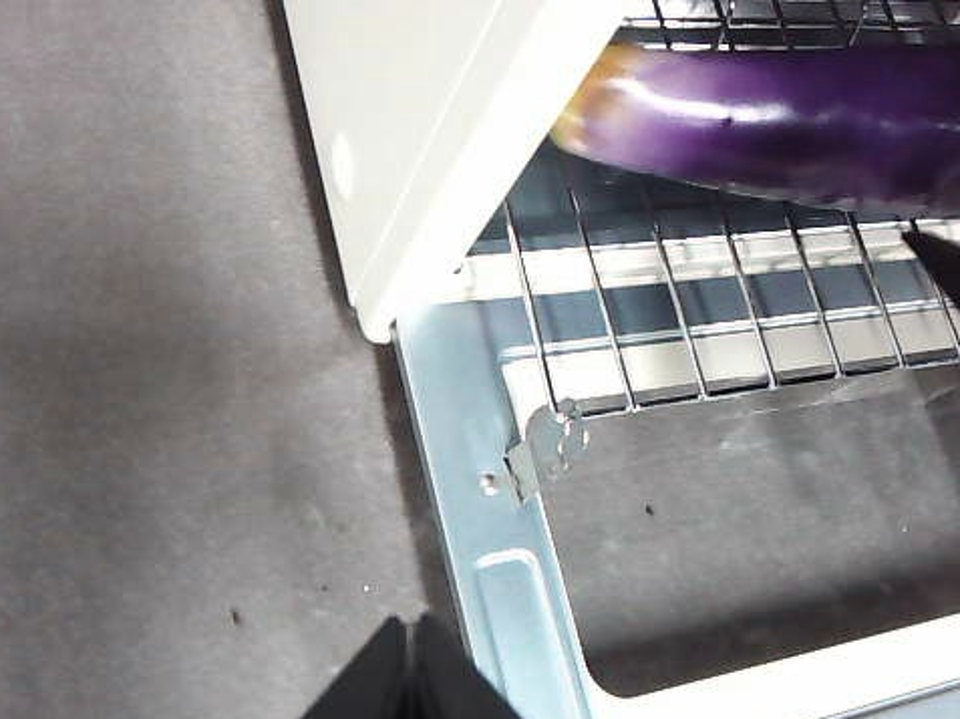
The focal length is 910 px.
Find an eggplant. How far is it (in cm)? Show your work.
Location: (912, 131)
Edges: (795, 51), (795, 200)
Size in the image = 200 - 51 = 149 px
Actual size ~ 4.3 cm
Distance = focal length * actual size / size in the image = 910 * 4.3 / 149 = 26.3 cm
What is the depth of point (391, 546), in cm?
29.7
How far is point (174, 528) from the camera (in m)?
0.280
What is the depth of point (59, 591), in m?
0.266
